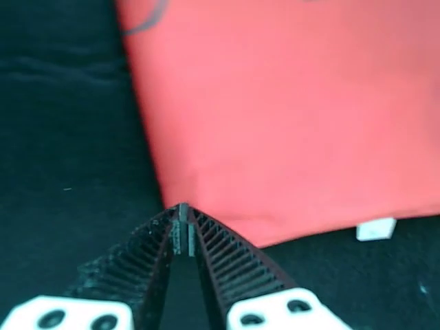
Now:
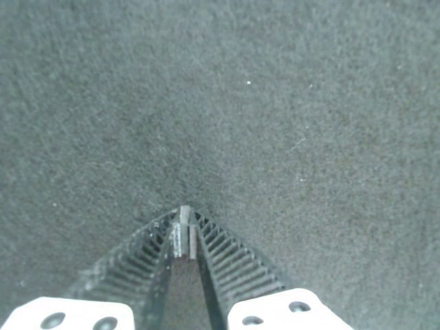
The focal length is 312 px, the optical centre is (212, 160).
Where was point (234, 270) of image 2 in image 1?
moved
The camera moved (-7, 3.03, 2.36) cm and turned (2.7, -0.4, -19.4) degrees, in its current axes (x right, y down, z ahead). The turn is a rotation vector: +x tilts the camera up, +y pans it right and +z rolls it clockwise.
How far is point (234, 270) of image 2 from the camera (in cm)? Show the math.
In image 1: it moved, so can't triangulate
Depth ≈ 9.5 cm
